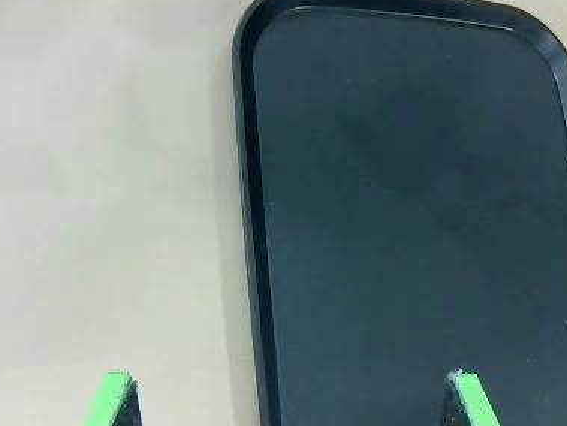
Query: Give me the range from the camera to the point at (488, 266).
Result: Approx. 13.2 inches
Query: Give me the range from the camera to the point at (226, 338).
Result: Approx. 11.5 inches
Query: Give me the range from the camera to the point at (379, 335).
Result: Approx. 12.2 inches
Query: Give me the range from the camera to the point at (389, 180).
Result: Approx. 13.0 inches
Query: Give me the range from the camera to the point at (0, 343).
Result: Approx. 10.4 inches
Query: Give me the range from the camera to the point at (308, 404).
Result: Approx. 11.5 inches
